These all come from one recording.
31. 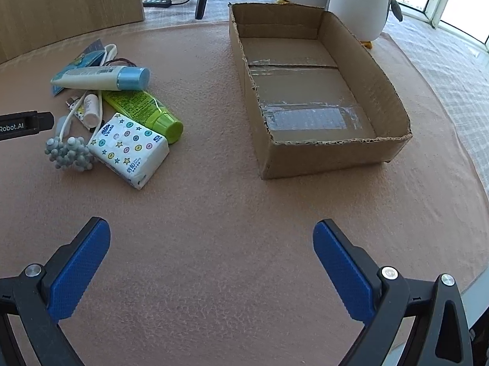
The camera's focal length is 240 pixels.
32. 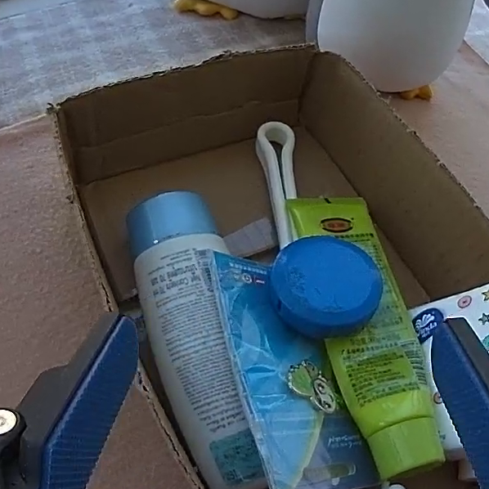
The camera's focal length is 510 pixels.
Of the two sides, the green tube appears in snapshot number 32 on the right.
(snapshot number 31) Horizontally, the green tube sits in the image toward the left.
